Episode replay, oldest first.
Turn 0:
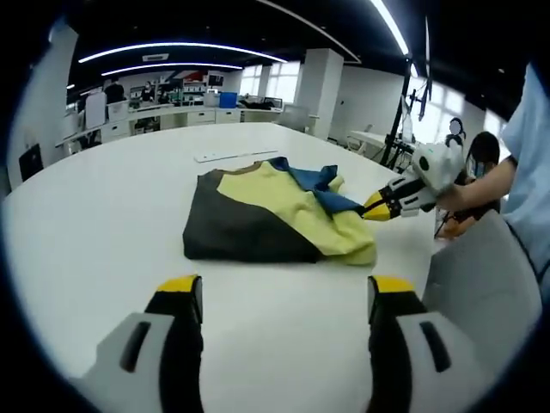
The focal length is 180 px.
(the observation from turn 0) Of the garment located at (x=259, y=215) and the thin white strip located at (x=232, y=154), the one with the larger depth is the thin white strip.
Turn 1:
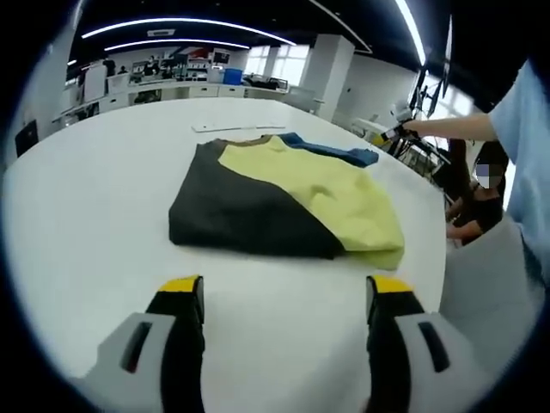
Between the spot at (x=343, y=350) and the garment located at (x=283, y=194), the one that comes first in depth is the spot at (x=343, y=350).
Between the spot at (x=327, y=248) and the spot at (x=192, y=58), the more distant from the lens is the spot at (x=192, y=58).
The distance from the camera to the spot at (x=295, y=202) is 7.3 inches.
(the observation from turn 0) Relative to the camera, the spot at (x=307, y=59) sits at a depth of 141.2 inches.
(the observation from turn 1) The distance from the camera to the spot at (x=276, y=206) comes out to 7.1 inches.
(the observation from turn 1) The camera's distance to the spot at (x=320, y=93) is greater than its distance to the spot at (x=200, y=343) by 143.5 inches.
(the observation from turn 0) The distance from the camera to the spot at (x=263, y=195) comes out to 13.5 inches.
